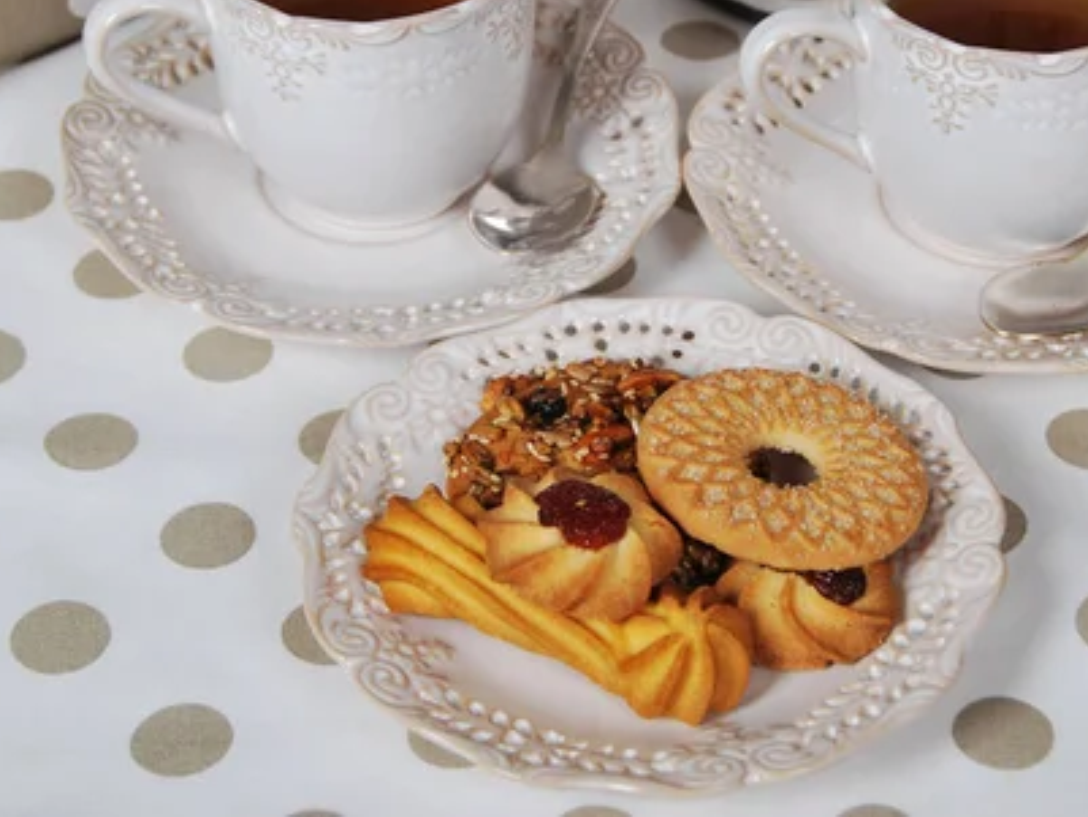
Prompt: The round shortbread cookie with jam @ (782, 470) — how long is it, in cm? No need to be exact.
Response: 6

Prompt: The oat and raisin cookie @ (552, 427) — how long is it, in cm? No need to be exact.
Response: 5

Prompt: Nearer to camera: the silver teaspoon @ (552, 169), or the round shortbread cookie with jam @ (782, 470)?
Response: round shortbread cookie with jam

